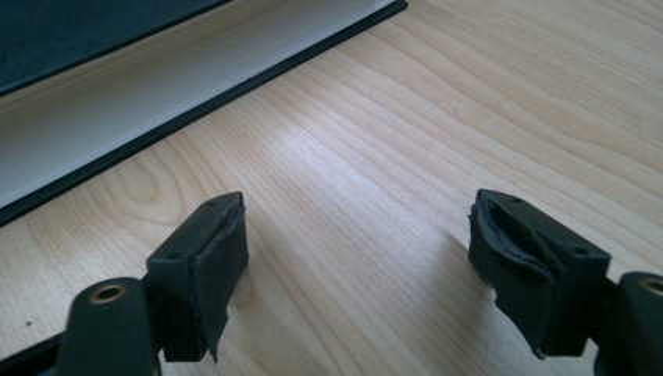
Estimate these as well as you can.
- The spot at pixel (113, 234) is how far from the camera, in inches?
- Close to 4.3 in.
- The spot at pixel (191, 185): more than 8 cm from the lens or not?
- yep
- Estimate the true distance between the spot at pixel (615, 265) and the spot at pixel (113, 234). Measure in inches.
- The distance is about 6.2 in.
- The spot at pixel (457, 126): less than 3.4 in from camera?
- nope
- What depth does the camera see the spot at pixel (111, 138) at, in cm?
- Roughly 11.9 cm.
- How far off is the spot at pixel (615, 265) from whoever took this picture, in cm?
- That's 10.3 cm.
